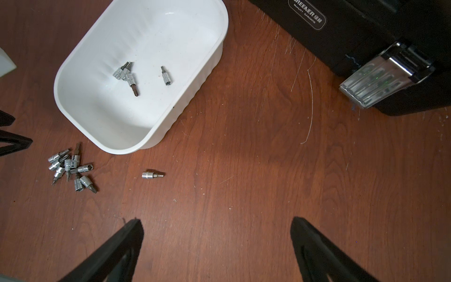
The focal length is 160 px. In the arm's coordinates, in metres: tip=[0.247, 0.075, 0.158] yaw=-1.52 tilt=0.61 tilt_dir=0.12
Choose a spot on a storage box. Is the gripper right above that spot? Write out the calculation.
Storage box: at (195, 80)
Going straight down, the gripper lands at: (225, 190)
Offset right in the image ≈ -0.040 m
Offset up in the image ≈ 0.140 m
Image right, in the arm's axes = (cos(yaw), sin(yaw)) = (cos(-1.52), sin(-1.52)) = (0.051, -0.999)
Image up, in the arm's axes = (-sin(yaw), cos(yaw)) = (0.999, 0.051)
Move = offset right × image right + offset up × image up = -0.040 × (0.051, -0.999) + 0.140 × (0.999, 0.051) = (0.138, 0.047) m
Target = tip + move = (0.247, 0.075) + (0.138, 0.047) = (0.385, 0.122) m
Length of the move = √(0.138² + 0.047²) = 0.146 m
Lined up (within 0.02 m)? 0.146 ≥ 0.02, so no
